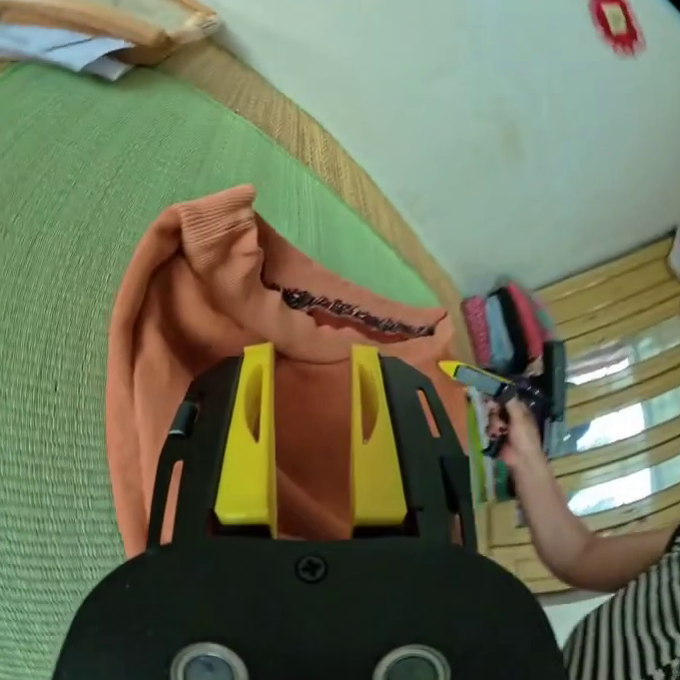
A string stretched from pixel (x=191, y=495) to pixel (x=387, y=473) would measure 0.053 m.
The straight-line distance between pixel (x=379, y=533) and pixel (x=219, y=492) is 0.042 m.
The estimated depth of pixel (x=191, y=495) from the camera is 0.058 m.
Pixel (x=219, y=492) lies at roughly 0.060 m from the camera.
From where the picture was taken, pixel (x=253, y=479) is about 0.065 m away.
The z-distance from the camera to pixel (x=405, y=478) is 0.069 m.
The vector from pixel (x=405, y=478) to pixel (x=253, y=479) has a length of 0.041 m.
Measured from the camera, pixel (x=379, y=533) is 0.060 m away.
